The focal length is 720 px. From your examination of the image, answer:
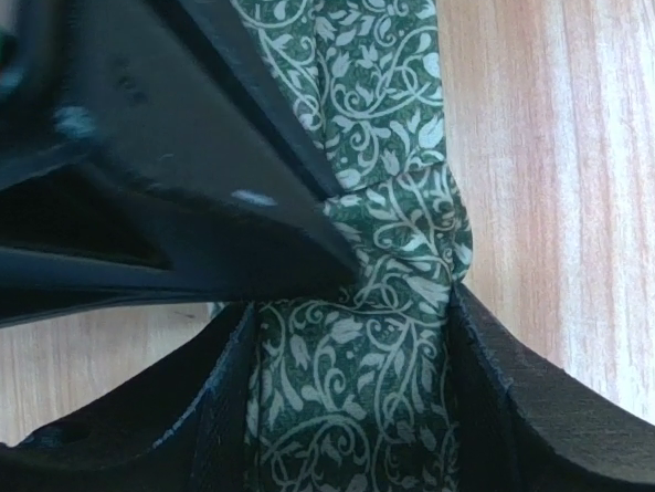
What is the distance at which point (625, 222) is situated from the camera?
146mm

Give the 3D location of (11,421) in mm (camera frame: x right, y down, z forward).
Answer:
(-71, 40, 167)

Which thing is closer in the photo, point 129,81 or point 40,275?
point 129,81

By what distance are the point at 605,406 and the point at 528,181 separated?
70 mm

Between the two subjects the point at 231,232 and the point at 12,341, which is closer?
the point at 231,232

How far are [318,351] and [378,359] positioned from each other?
0.01 m

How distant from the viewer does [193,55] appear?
0.335ft

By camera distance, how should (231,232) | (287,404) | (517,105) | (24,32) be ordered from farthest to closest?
1. (517,105)
2. (287,404)
3. (231,232)
4. (24,32)

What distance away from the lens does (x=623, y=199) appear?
0.478 ft

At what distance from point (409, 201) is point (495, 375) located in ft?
0.14

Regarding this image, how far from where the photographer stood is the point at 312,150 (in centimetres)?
12.4

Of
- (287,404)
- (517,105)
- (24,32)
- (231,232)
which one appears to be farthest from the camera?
(517,105)

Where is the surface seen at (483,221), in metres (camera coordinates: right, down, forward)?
(0.033, -0.005, 0.150)

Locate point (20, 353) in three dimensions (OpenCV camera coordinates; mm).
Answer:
(-69, 24, 166)

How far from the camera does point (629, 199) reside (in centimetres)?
14.5

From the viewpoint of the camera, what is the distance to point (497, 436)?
84 millimetres

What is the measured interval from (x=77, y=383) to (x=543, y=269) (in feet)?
0.35

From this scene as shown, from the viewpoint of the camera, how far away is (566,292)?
0.15 m

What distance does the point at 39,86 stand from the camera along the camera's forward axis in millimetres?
62

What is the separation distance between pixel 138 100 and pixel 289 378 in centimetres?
6.7

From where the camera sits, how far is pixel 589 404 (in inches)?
3.45

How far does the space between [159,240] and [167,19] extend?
30mm
